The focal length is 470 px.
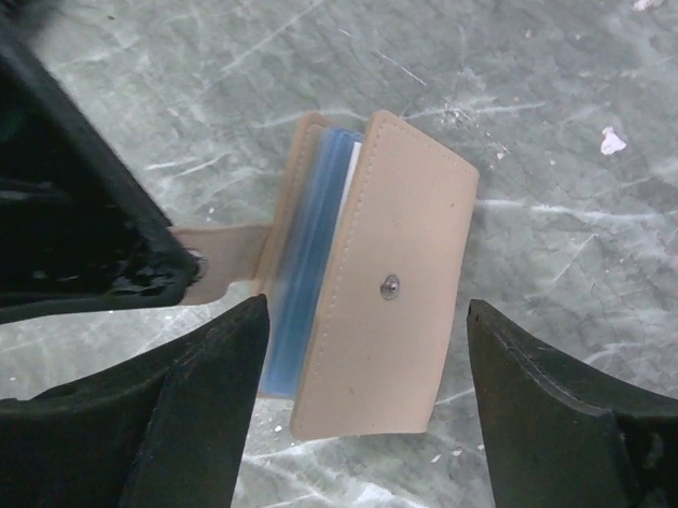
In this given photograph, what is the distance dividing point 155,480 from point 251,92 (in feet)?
0.611

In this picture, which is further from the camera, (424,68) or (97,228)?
(424,68)

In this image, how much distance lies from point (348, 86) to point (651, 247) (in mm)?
151

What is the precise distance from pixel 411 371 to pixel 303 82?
0.465 ft

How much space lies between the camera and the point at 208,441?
0.103 m

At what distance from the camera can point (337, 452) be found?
197mm

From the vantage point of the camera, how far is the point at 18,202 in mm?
84

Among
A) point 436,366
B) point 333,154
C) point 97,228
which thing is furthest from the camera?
point 436,366

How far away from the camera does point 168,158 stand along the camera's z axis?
229mm

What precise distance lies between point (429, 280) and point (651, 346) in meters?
0.099

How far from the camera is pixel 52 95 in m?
0.079

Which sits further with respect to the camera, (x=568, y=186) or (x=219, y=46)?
(x=219, y=46)

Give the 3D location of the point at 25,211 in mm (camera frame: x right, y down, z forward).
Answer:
(-54, -7, 85)

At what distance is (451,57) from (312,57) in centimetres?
6.6

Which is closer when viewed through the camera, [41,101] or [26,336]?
[41,101]

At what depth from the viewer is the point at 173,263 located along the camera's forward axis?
110 millimetres

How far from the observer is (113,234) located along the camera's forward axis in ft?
0.319

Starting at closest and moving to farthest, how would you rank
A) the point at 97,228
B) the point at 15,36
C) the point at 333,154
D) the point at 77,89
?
the point at 15,36 < the point at 97,228 < the point at 333,154 < the point at 77,89

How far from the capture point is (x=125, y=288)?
0.343 ft

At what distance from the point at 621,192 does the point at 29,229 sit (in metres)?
0.205

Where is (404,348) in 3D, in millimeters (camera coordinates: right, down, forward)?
(24, 34, 166)

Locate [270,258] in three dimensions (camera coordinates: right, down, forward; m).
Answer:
(-0.023, 0.002, 0.165)

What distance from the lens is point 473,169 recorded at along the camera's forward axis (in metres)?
0.184
